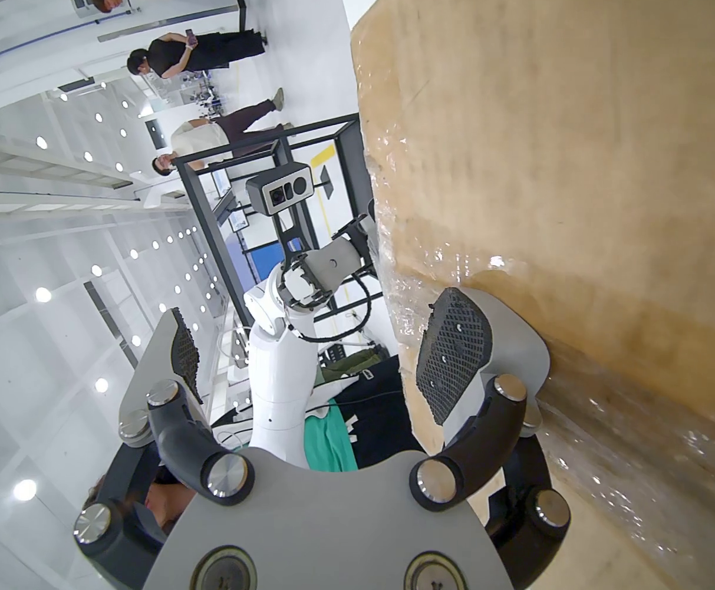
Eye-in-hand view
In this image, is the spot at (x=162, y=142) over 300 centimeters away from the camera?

Yes.

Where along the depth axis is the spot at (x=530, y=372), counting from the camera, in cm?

8 centimeters.

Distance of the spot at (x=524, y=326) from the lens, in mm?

83 millimeters.

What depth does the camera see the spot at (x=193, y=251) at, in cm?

589 centimeters.

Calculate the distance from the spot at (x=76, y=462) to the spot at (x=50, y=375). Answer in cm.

108 centimeters.

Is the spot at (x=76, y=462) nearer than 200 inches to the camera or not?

Yes.

